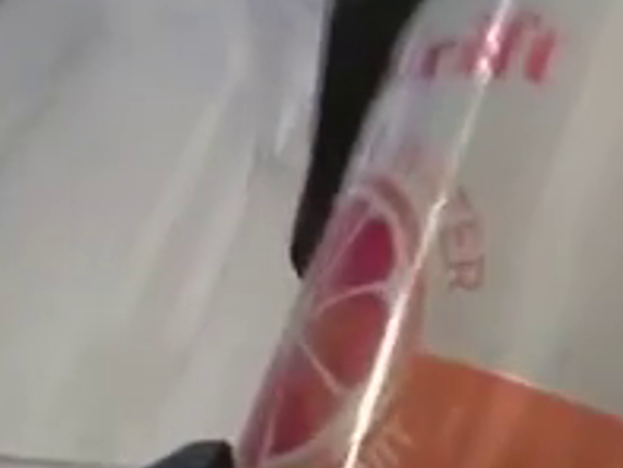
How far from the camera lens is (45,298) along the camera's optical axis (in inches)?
16.74

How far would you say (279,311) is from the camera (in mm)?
430

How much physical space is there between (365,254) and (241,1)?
1.479 ft

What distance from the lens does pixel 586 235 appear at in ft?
0.347

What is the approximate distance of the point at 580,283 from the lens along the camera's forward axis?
0.104 metres

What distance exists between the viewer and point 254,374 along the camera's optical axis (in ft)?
1.345

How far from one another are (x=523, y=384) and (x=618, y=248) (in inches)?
0.69

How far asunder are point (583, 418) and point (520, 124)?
0.034 m

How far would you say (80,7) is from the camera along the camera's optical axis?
538 millimetres

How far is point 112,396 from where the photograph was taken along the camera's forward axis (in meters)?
0.399

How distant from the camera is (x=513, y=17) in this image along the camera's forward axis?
0.120 metres

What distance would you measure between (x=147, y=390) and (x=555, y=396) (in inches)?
12.46

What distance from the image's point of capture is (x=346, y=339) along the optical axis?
11.6cm

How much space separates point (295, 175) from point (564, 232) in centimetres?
37.5

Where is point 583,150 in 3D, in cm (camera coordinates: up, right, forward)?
(0.9, 3.0, 11.0)

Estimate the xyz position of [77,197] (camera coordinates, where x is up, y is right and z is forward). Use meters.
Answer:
(0.015, -0.099, 0.460)

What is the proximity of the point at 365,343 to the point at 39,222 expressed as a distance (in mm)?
357

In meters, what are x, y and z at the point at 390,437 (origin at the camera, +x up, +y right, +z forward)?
(-0.022, 0.008, 0.107)
